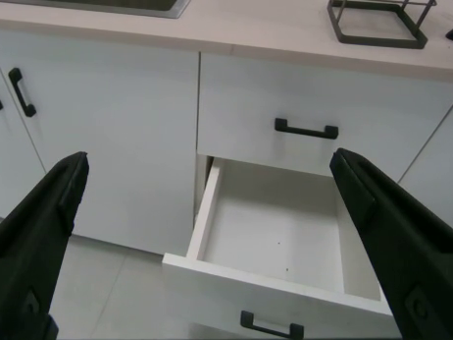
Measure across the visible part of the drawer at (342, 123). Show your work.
Actual size ≈ 37.0 cm
Edges: (199, 106), (431, 134)
Apparent size = √((431 − 199)² + (134 − 106)²) = 234 px
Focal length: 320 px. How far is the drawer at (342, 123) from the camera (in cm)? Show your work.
Distance from the camera = focal length × actual size ÷ apparent size = 320 × 37.0 ÷ 234 = 50.6 cm
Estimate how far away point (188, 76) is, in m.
0.514
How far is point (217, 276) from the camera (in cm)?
43.6
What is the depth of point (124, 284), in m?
0.978
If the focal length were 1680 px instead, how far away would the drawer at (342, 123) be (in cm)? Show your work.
Distance from the camera = focal length × actual size ÷ apparent size = 1680 × 37.0 ÷ 234 = 265.6 cm
